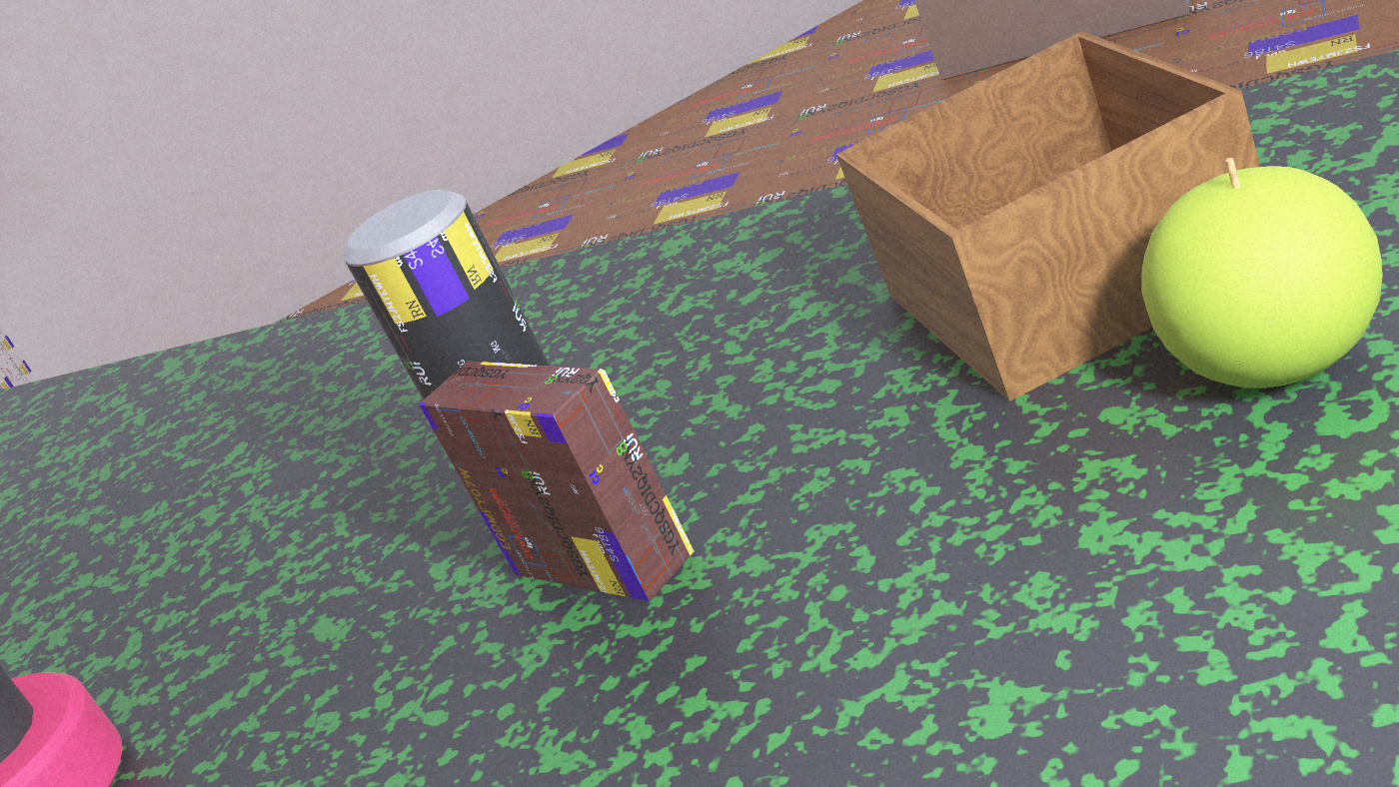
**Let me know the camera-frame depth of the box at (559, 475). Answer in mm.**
568 mm.

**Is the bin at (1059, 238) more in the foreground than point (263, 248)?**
Yes.

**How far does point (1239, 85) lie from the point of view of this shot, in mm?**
2465 mm.

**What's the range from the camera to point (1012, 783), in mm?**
444 mm.

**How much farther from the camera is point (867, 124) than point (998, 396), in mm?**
2312 mm.

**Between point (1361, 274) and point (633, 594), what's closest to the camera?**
Point (1361, 274).

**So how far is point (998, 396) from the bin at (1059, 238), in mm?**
66 mm.

